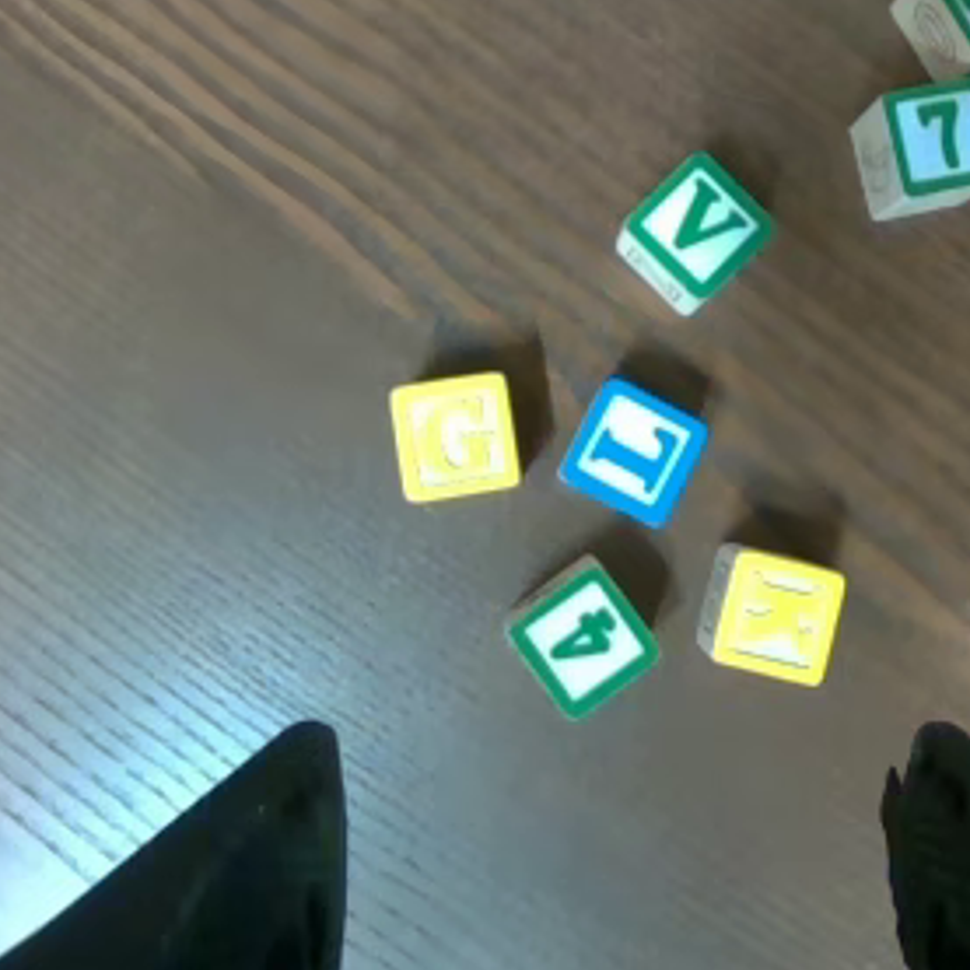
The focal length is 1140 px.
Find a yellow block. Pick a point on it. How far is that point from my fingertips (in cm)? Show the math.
Where the fingertips would meet: at (599, 792), depth ~ 9.5 cm
Yellow block: at (449, 411), depth ~ 29.5 cm
Ahead = object depth - fingertip depth = 29.5 - 9.5 = 20.0 cm
Right of the fingertips ~ -4.1 cm
Down from the fingertips ~ -2.8 cm
Distance = sqrt(ahead**2 + right**2 + down**2) = sqrt(20.0**2 + (-4.1)**2 + (-2.8)**2) = 20.6 cm
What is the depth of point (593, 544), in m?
0.325
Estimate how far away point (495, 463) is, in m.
0.295
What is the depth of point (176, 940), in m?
0.061
